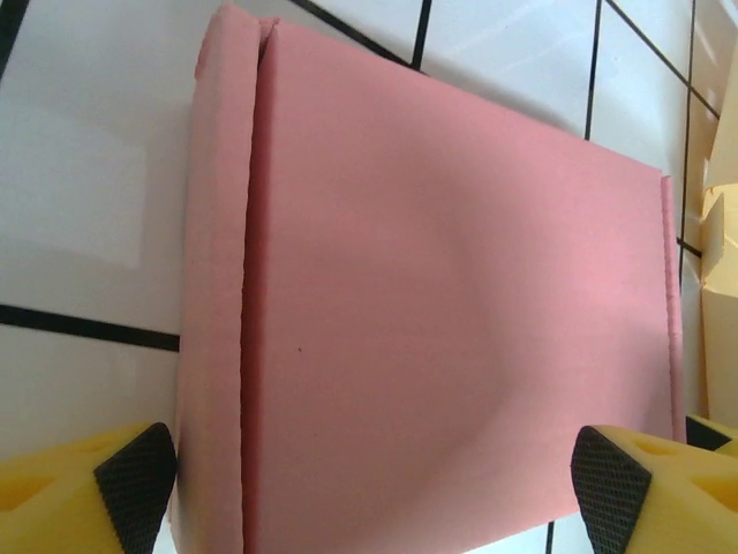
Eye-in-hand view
nearer of the spot at pixel (x=232, y=231) and the pink paper box seen at (x=450, y=311) = spot at pixel (x=232, y=231)
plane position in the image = plane not found
